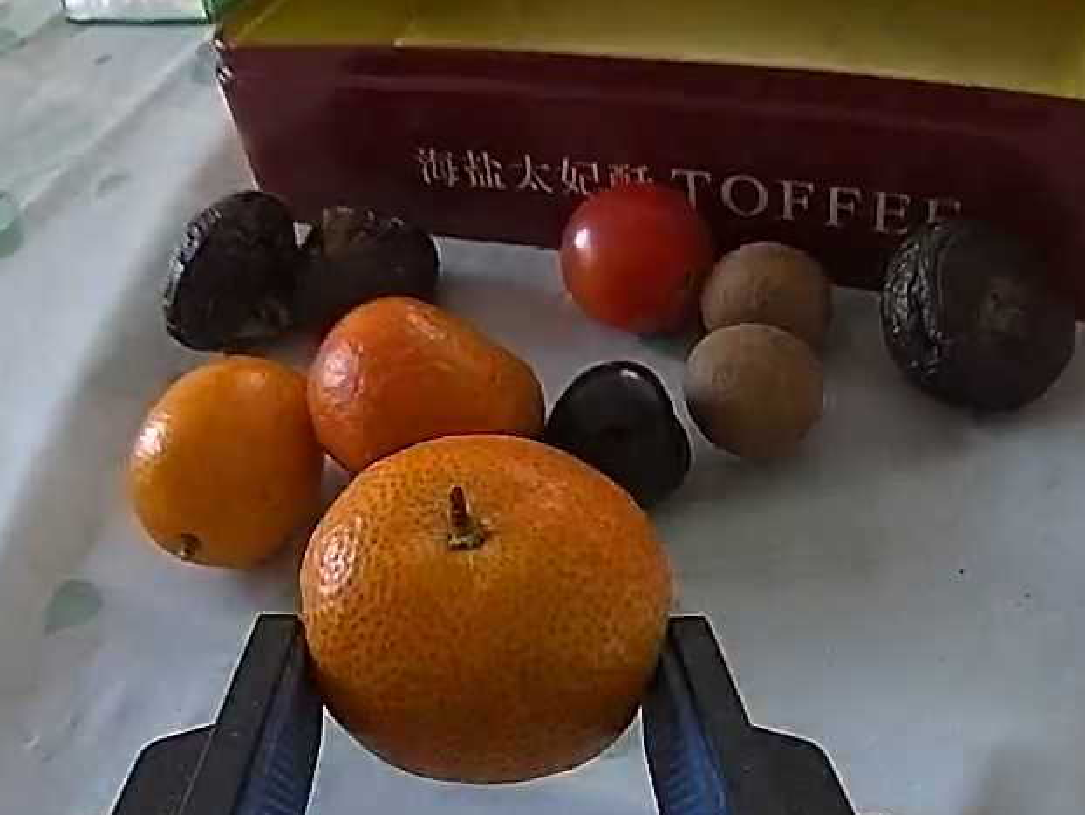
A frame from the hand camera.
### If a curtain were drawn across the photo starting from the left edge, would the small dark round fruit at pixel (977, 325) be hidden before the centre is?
no

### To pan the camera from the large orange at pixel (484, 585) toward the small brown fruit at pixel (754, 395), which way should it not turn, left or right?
left

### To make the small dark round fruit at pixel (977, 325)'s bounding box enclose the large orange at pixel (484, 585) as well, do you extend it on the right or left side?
left

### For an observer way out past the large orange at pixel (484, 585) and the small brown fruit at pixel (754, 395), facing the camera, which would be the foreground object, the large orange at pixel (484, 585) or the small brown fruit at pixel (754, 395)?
the small brown fruit

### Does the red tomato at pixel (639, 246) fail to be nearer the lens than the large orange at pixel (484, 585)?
yes

